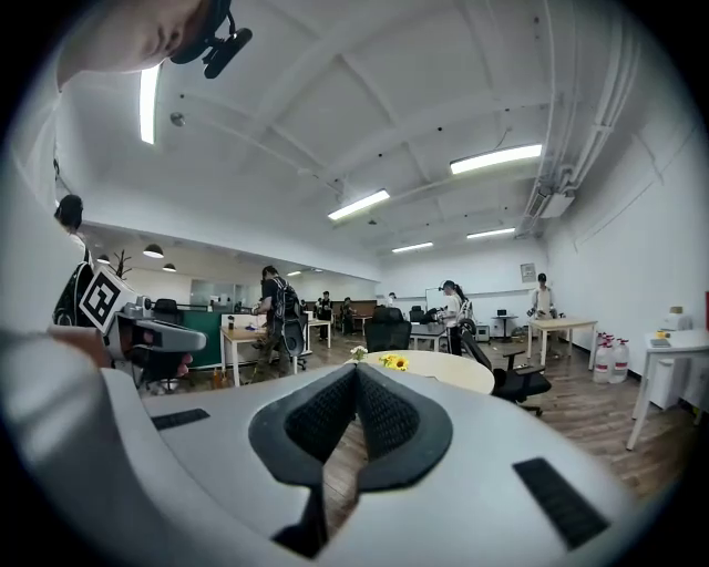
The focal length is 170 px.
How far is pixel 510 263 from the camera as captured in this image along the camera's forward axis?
4132 millimetres

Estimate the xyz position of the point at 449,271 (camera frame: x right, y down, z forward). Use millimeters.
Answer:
(3189, -324, 5300)

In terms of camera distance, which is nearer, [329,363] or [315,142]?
[315,142]

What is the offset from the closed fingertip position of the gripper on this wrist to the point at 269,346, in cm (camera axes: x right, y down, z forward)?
(-111.4, 78.9, 184.6)

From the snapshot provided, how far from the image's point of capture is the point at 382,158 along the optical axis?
2.638 m

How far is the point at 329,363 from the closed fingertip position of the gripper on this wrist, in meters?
3.693

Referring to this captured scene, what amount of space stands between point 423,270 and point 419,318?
67.93 inches

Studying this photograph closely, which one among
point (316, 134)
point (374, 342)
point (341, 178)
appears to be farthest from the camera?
point (341, 178)

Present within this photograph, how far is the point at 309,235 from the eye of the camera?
4.299 metres

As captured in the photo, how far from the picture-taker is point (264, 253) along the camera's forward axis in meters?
3.276

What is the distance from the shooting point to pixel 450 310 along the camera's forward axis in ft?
7.969

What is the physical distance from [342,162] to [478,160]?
226.0 cm

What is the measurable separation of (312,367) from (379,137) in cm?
434.3

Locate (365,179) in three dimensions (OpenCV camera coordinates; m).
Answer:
(0.186, -2.126, 3.189)

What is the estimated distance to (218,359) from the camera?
7.594ft

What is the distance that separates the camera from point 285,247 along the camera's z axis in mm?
3696

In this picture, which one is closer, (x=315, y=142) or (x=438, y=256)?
(x=315, y=142)

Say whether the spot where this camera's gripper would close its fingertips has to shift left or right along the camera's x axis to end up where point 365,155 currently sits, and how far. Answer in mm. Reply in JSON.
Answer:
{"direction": "right", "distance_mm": 166}

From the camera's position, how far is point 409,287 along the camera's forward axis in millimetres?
6132

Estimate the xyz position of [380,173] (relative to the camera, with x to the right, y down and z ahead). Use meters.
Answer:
(0.488, -2.166, 2.995)

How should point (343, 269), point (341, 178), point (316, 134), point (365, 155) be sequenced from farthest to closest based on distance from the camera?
1. point (343, 269)
2. point (341, 178)
3. point (365, 155)
4. point (316, 134)

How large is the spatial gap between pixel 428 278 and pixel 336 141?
5.020 meters

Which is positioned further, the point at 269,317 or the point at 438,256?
the point at 438,256

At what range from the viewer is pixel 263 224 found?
328.6cm

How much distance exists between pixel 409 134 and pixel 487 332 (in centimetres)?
538.7

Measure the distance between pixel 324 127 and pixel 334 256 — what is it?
11.043ft

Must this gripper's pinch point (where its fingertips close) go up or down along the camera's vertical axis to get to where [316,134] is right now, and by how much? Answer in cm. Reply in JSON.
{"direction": "up", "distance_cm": 243.2}
